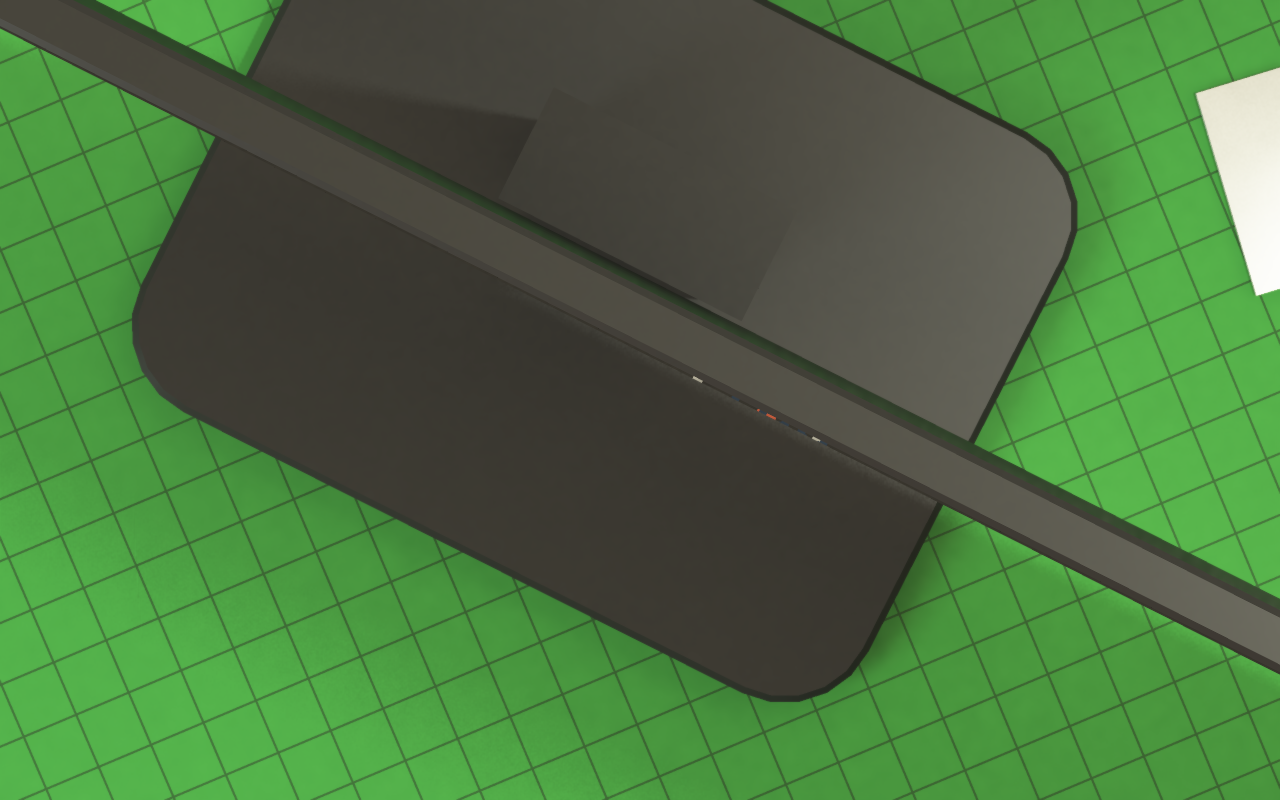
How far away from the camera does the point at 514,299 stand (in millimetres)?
1076

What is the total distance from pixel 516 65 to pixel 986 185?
0.130m

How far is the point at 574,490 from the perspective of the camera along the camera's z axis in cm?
107.8

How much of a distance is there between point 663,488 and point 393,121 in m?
0.123

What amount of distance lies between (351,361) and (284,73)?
0.079 meters

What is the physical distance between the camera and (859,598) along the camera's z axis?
108.0 centimetres

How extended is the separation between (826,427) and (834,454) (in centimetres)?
50.7

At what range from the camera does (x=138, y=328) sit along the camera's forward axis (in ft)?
3.528

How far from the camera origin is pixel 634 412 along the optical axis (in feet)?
3.535

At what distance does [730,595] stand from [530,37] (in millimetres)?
160

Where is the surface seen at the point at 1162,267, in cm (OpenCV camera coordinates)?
(14.2, -3.6, 108.7)

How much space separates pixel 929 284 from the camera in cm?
107.7

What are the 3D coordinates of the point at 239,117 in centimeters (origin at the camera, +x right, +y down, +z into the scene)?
(-5.7, -4.0, 57.0)

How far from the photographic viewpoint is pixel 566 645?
109.0 cm

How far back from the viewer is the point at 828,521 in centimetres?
107.9

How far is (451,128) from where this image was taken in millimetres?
1074

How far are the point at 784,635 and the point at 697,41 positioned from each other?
0.162m

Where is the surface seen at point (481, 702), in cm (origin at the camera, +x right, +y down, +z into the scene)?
(-4.3, 8.3, 109.0)
